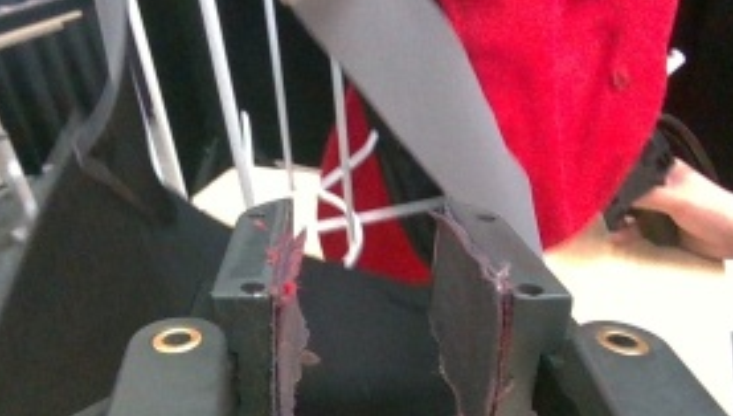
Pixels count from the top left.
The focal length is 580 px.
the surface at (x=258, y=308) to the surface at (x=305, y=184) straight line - 70.3 cm
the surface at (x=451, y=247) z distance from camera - 10.1 cm
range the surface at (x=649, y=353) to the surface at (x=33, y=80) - 261.0 cm
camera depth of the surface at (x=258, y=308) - 7.4 cm
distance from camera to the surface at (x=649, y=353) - 7.1 cm
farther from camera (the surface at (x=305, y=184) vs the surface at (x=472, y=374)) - the surface at (x=305, y=184)
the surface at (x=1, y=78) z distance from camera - 210.1 cm
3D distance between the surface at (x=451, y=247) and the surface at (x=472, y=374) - 2.2 cm
